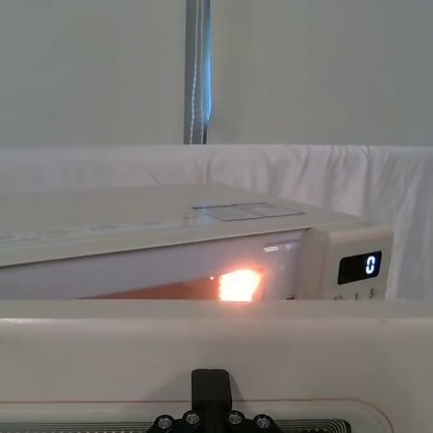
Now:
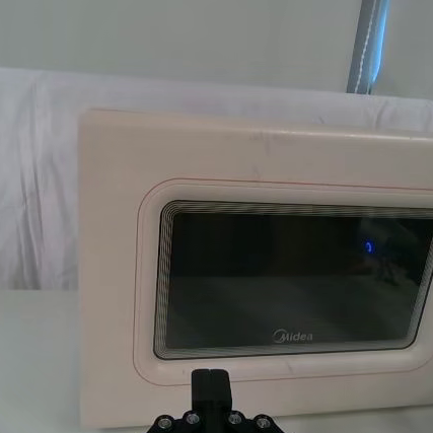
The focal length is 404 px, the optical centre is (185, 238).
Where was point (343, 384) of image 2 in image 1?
out of view
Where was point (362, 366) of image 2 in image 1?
out of view
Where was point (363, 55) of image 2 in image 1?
[194, 96]
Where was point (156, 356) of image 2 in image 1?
out of view
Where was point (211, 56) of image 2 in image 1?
[36, 105]
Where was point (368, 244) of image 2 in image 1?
hidden
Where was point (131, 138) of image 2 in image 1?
out of view
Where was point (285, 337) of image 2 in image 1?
out of view
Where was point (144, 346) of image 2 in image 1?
out of view
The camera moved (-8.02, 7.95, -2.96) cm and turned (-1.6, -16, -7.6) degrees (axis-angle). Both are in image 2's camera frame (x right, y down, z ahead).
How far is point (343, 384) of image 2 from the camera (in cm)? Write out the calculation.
In image 1: out of view, so can't triangulate
Depth ≈ 34.2 cm
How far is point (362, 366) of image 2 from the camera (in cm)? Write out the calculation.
In image 1: out of view, so can't triangulate
Depth ≈ 34.0 cm
